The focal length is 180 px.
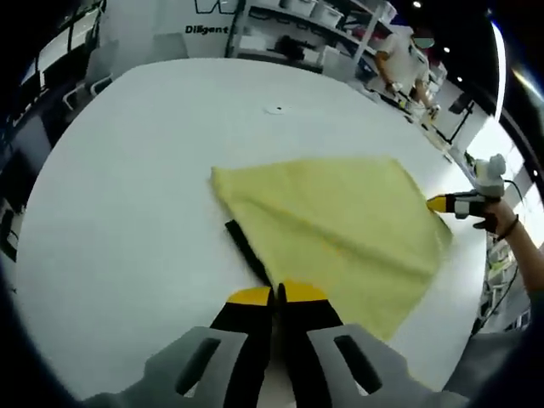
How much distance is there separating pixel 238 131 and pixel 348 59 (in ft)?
8.031

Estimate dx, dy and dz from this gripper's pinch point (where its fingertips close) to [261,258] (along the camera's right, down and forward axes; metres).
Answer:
(-0.009, -0.009, 0.008)

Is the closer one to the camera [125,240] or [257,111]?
[125,240]

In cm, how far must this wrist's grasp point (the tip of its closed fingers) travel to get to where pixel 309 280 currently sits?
2.9

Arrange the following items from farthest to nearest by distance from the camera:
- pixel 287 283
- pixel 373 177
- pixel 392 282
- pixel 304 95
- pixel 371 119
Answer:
1. pixel 371 119
2. pixel 304 95
3. pixel 373 177
4. pixel 392 282
5. pixel 287 283

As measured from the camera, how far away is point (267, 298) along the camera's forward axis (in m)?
0.090

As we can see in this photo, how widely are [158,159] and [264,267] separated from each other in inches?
6.59

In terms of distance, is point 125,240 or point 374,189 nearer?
point 125,240

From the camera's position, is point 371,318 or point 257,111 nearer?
point 371,318

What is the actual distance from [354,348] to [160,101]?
1.348ft

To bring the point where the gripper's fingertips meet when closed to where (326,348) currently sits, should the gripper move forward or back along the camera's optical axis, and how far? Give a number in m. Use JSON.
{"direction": "back", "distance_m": 0.076}

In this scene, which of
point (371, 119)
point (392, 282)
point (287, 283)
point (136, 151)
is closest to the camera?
point (287, 283)

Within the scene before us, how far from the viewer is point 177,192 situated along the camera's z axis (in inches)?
6.10

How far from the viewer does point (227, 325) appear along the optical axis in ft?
0.212

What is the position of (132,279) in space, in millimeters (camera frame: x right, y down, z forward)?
(-112, 59, 98)

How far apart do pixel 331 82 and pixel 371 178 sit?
768mm

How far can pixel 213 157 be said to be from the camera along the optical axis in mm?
194

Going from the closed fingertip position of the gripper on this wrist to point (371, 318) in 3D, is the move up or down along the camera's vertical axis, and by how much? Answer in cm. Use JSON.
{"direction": "down", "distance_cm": 4.8}

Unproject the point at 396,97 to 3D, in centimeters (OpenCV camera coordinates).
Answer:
(88.5, -78.4, 93.0)

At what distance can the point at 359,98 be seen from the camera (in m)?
0.689

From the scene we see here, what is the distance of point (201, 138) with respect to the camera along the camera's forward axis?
210mm

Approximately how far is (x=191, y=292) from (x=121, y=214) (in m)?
0.102

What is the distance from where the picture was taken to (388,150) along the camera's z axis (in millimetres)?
362

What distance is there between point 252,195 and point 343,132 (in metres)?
0.273

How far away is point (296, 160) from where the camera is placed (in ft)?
0.730

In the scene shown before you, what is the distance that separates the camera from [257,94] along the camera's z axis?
13.51 inches

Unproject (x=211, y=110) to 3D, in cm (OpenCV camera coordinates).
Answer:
(-10.8, -15.5, 25.8)
